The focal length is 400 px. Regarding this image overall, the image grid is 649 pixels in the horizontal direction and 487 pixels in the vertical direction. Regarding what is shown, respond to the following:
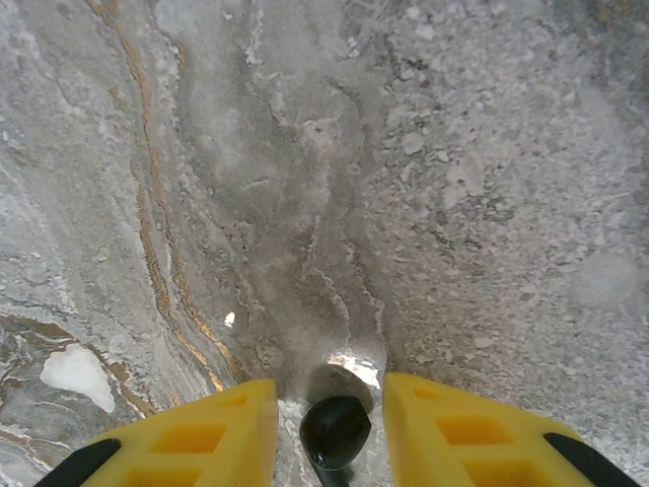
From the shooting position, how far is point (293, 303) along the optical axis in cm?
8.9

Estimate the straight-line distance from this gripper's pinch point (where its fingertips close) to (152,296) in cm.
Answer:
4.8

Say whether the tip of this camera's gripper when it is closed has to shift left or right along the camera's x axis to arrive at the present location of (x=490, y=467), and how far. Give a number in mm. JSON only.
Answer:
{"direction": "right", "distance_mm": 23}

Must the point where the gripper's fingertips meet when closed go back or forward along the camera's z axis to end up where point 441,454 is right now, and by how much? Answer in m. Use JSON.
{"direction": "back", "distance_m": 0.035}

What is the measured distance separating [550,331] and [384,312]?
35 mm

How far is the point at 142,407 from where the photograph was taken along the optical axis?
10.5 cm

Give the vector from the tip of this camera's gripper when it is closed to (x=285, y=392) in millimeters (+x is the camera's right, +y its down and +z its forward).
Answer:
(-11, 1, 4)

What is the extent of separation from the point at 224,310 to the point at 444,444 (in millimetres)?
55

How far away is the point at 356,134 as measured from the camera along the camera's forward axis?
0.08 metres

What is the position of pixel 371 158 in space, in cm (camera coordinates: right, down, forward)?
(0.9, -1.7, 7.7)

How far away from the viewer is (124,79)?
0.256 feet

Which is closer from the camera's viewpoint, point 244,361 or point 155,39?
point 155,39

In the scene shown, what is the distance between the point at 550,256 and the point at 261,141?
0.203ft

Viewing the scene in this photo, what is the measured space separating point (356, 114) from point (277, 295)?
0.139 feet

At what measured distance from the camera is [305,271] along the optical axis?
0.09 meters

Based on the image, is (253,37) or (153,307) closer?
(253,37)

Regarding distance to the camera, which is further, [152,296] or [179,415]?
[152,296]

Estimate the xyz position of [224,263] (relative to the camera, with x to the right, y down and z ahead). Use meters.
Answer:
(-0.023, 0.004, 0.088)

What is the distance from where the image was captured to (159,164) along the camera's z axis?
0.272 ft

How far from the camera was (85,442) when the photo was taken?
11.2cm

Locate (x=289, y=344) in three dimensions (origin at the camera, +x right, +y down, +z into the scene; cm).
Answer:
(-0.9, 2.4, 9.3)

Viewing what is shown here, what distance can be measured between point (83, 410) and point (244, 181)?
8.2 centimetres

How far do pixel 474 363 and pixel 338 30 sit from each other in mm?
74

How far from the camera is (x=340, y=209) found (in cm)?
8.1

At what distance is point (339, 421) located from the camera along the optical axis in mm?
90
